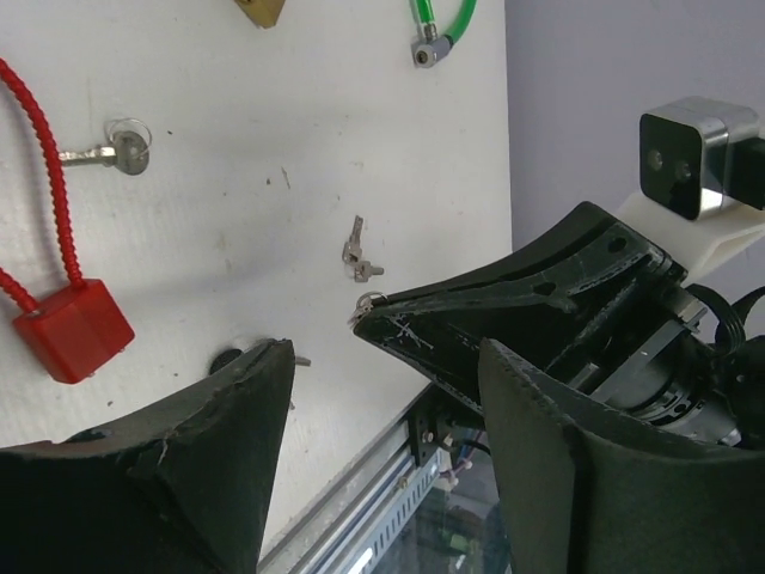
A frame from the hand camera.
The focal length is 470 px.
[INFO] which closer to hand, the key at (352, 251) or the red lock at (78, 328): the red lock
